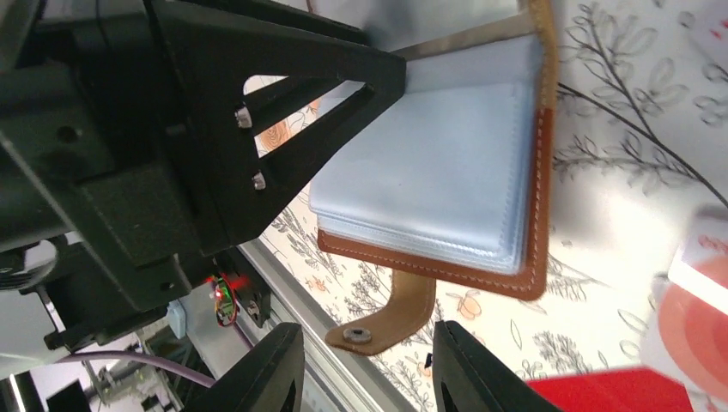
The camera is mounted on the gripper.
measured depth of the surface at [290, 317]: 334 millimetres
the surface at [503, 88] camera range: 111 millimetres
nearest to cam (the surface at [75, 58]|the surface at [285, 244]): the surface at [75, 58]
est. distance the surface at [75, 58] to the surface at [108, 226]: 34 millimetres
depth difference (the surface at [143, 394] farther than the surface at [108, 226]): 2817 millimetres
